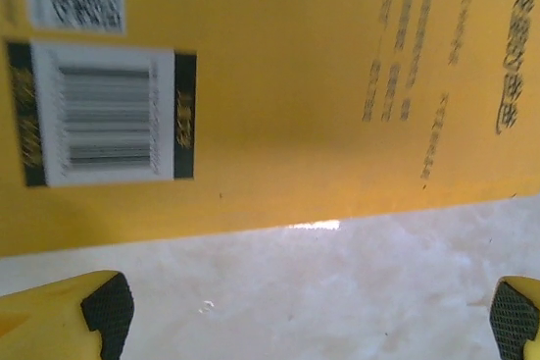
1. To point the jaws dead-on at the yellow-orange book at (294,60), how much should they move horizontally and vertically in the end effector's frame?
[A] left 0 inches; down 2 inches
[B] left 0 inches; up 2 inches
B
